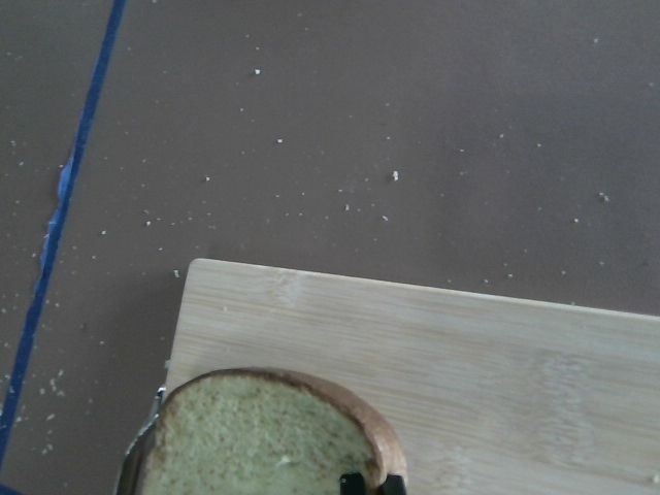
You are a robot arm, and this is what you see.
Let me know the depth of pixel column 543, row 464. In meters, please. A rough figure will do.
0.16

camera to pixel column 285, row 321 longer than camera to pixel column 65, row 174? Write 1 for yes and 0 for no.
0

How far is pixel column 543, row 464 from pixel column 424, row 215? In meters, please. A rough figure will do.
0.11

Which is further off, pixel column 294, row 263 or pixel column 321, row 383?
pixel column 294, row 263

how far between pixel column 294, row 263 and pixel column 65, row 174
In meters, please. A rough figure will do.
0.16

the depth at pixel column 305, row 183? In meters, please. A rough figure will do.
0.23

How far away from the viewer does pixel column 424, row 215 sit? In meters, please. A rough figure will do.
0.21

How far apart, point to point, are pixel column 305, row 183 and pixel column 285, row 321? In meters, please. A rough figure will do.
0.07

